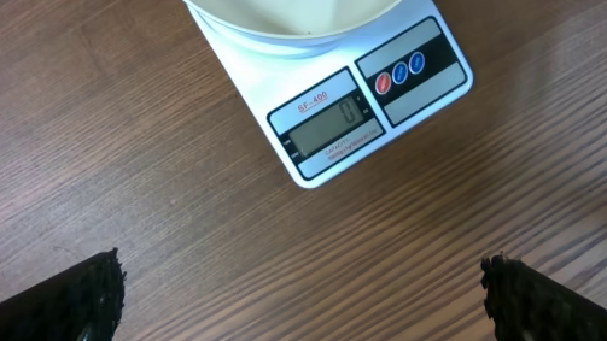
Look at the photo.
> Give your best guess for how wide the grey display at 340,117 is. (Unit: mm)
It measures about 20 millimeters.
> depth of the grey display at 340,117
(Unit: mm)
I'd say 277 millimeters.
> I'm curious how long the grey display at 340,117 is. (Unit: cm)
5.1 centimeters end to end.
